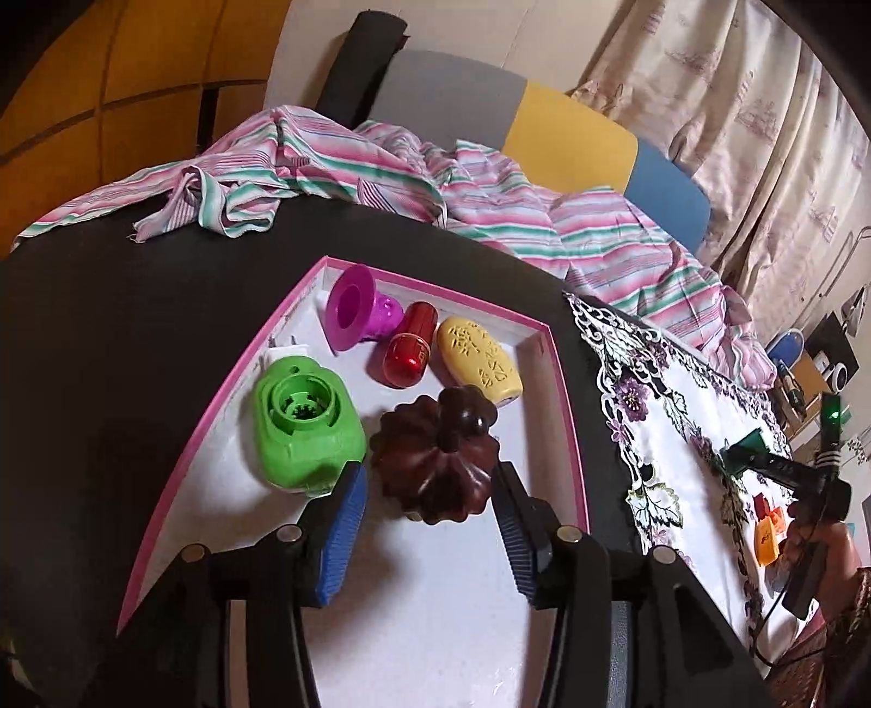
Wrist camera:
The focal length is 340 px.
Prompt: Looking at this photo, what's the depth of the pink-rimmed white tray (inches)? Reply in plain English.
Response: The pink-rimmed white tray appears at a camera distance of 8.1 in.

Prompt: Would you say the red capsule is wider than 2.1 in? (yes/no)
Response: no

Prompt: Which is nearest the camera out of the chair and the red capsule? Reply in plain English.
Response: In the depth comparison of the chair and the red capsule, the closer one is the red capsule.

